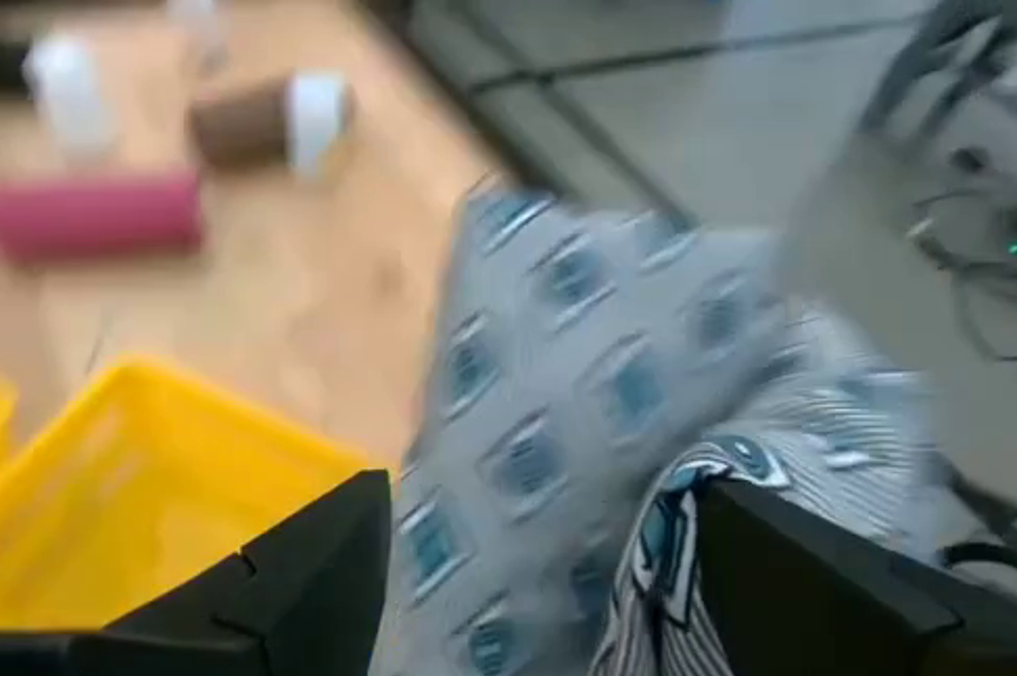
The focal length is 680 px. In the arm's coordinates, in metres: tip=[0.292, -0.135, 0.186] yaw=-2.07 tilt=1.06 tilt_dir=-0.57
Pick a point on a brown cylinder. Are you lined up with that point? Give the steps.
Brown cylinder: at (249, 122)
Where the gripper would land if lowered straight down: (501, 580)
Gap right in the picture ≈ -0.140 m
Gap up in the picture ≈ 0.364 m
Picture right, in the arm's axes = (cos(yaw), sin(yaw)) = (cos(-2.07), sin(-2.07)) = (-0.479, -0.878)
Picture up, in the arm's axes = (-sin(yaw), cos(yaw)) = (0.878, -0.479)
Move = gap right × picture right + gap up × picture up = -0.140 × (-0.479, -0.878) + 0.364 × (0.878, -0.479) = (0.387, -0.051) m
New position = tip + move = (0.292, -0.135) + (0.387, -0.051) = (0.679, -0.186) m
Length of the move = √(0.387² + (-0.051)²) = 0.390 m
Lined up (within 0.02 m)? 0.390 ≥ 0.02, so no
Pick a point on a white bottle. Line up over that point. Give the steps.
White bottle: at (61, 90)
Where the gripper would land if lowered straight down: (501, 580)
Gap right in the picture ≈ -0.247 m
Gap up in the picture ≈ 0.342 m
Picture right, in the arm's axes = (cos(yaw), sin(yaw)) = (cos(-2.07), sin(-2.07)) = (-0.479, -0.878)
Picture up, in the arm's axes = (-sin(yaw), cos(yaw)) = (0.878, -0.479)
Move = gap right × picture right + gap up × picture up = -0.247 × (-0.479, -0.878) + 0.342 × (0.878, -0.479) = (0.419, 0.053) m
New position = tip + move = (0.292, -0.135) + (0.419, 0.053) = (0.711, -0.082) m
Length of the move = √(0.419² + 0.053²) = 0.422 m
Lined up already (within 0.02 m)? 0.422 ≥ 0.02, so no
